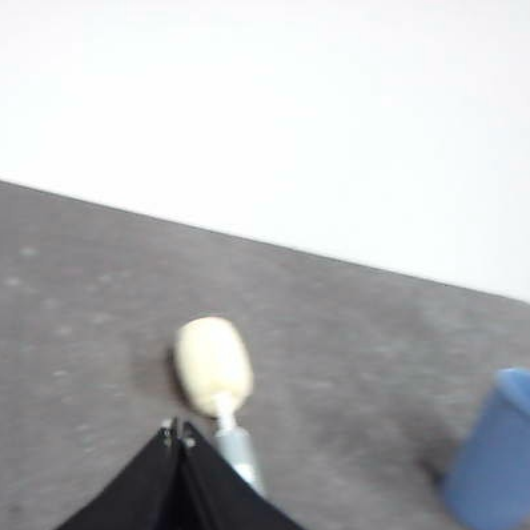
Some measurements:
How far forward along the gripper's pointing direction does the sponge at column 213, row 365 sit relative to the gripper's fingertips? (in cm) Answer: 30.8 centimeters.
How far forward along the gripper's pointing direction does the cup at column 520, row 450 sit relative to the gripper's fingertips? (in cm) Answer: 25.6 centimeters.
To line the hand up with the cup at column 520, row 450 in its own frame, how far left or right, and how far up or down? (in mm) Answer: Go 235 millimeters right and 160 millimeters down.
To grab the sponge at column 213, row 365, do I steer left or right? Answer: Right, I think.
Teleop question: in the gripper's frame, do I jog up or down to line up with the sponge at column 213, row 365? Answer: Move down.
